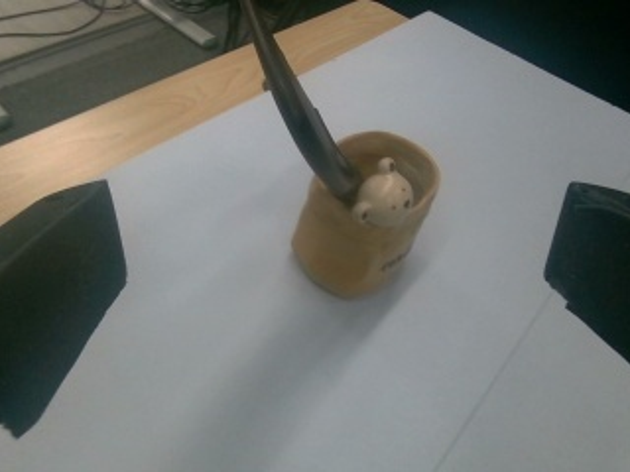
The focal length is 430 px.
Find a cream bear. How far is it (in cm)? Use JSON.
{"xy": [384, 197], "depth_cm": 20.7}
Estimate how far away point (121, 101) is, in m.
0.41
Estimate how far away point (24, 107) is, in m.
1.28
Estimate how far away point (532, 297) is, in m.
0.30
